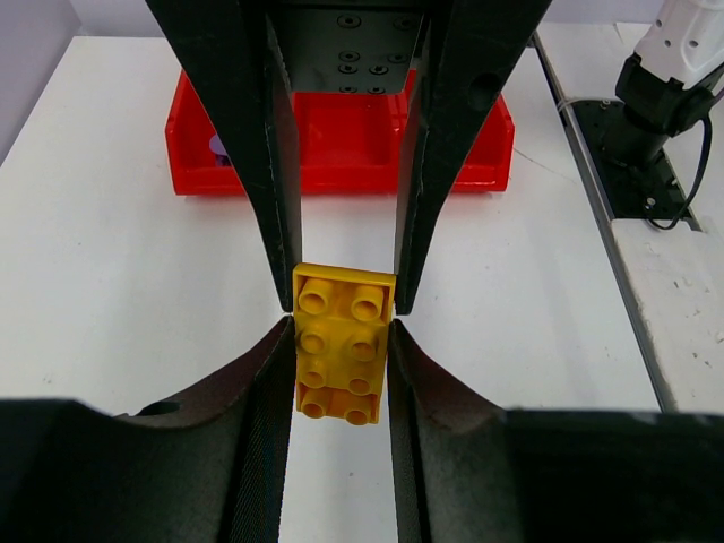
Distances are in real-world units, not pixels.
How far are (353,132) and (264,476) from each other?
0.513m

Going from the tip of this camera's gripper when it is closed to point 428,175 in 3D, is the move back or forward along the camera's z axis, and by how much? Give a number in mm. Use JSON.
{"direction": "back", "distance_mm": 34}

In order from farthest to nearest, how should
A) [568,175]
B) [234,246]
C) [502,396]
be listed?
[568,175] > [234,246] > [502,396]

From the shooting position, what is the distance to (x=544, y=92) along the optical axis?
620 millimetres

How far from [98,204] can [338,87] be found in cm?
44.1

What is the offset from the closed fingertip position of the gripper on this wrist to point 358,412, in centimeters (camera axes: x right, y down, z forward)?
(0.5, 3.2, 1.1)

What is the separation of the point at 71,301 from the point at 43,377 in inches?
2.99

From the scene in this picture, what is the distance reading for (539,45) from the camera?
671 mm

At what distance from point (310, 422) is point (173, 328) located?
159 millimetres

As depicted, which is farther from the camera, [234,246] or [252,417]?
[234,246]

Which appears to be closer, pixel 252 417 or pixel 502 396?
pixel 252 417

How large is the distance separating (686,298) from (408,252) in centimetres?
45.4

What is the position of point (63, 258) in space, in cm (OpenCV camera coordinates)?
(-30.7, -1.6, 45.4)

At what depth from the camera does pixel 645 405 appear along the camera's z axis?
397mm

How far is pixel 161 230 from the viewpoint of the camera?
476mm

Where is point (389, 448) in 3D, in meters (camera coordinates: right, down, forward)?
(0.025, 0.146, 0.371)

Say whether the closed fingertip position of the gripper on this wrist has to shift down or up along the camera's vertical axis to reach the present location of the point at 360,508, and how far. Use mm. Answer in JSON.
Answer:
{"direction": "down", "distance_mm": 167}

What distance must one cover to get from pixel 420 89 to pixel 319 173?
0.372 metres

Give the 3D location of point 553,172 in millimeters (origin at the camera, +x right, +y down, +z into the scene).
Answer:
(238, -125, 542)

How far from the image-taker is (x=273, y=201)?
0.120 metres

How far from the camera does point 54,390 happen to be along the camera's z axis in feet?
1.262

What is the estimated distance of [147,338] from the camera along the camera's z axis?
41.2 cm

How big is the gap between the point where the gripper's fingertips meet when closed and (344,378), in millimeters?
18

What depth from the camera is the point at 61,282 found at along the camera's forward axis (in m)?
0.439

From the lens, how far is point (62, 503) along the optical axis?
3.8 centimetres

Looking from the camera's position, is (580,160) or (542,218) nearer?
(542,218)

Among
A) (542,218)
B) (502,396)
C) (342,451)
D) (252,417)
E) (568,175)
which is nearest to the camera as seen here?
(252,417)
